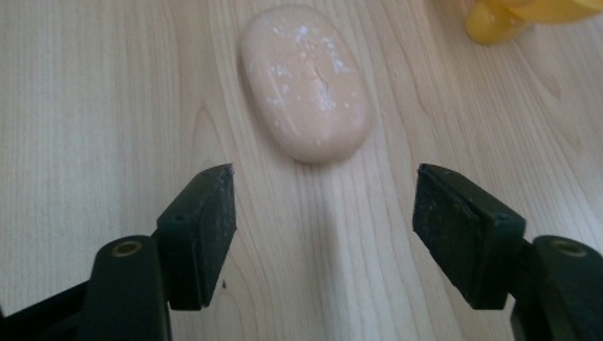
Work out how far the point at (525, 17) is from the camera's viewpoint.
17.2 cm
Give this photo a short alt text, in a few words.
Beige oval object on a wood-grain surface
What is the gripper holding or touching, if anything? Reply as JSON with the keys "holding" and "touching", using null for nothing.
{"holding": null, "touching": null}
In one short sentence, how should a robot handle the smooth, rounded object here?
Grip it evenly across its narrower sides with gentle, steady pressure, as its smooth surface may slip.
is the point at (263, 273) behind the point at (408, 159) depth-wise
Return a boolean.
False
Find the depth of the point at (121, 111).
16.6 cm
